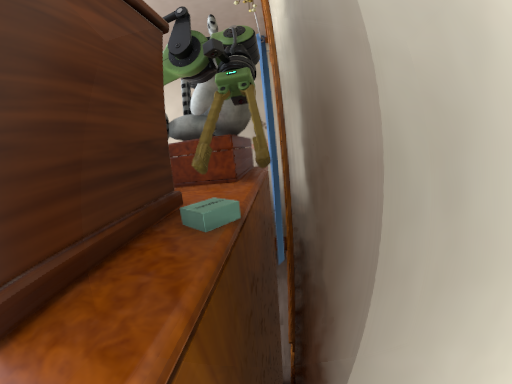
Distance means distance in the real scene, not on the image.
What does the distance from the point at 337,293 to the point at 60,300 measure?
6.94 inches

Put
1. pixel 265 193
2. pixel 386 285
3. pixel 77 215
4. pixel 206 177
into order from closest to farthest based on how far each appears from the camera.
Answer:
pixel 386 285, pixel 77 215, pixel 206 177, pixel 265 193

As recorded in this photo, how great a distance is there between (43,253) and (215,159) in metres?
0.420

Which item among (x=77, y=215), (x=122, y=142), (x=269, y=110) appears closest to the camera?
(x=77, y=215)

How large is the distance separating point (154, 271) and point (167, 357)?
0.250ft

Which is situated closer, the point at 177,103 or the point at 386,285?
the point at 386,285

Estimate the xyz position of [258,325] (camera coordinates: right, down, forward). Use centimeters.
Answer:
(0.4, 22.3, 32.6)

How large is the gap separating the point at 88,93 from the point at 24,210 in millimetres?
114

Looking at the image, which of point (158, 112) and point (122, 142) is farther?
point (158, 112)

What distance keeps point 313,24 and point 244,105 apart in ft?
1.673

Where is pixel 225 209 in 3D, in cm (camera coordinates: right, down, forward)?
(-3.2, 1.8, 22.9)

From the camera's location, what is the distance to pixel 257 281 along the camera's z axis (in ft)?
1.165

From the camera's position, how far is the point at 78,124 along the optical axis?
0.447ft

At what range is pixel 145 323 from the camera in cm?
8.8

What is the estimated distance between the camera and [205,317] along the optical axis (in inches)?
4.87

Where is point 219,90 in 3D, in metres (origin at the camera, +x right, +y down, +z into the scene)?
(-0.059, -0.164, 0.332)

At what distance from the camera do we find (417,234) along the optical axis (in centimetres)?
4.5

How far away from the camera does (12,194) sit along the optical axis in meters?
0.077

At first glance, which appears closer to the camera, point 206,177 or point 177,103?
point 206,177

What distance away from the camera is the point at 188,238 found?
0.199 meters

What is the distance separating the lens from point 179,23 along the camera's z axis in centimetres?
31.7

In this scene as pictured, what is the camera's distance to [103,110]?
16.6cm

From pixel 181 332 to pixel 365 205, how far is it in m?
0.101
